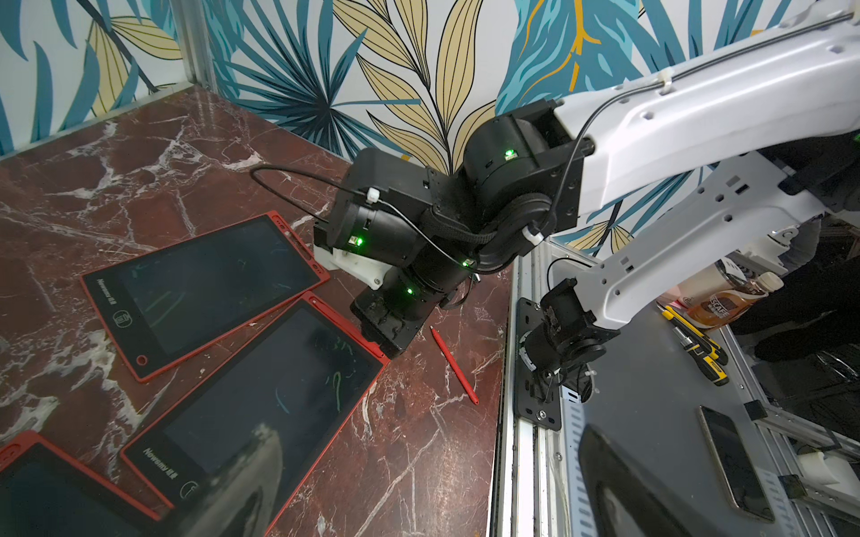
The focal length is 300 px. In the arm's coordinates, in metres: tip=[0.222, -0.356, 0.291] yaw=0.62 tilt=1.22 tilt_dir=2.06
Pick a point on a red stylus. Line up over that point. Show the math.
Red stylus: at (461, 377)
Where the gripper would land: (331, 514)
Offset right in the image ≈ 0.146 m
Offset up in the image ≈ 0.145 m
Image right, in the arm's axes = (cos(yaw), sin(yaw)) = (cos(0.62), sin(0.62)) = (0.814, 0.581)
Image up, in the arm's axes = (-sin(yaw), cos(yaw)) = (-0.581, 0.814)
Move = offset right × image right + offset up × image up = 0.146 × (0.814, 0.581) + 0.145 × (-0.581, 0.814) = (0.035, 0.203) m
Goal = tip + move = (0.222, -0.356) + (0.035, 0.203) = (0.257, -0.153) m
Distance to move = √(0.035² + 0.203²) = 0.206 m
Lined up to begin with (within 0.02 m)? 0.206 ≥ 0.02, so no
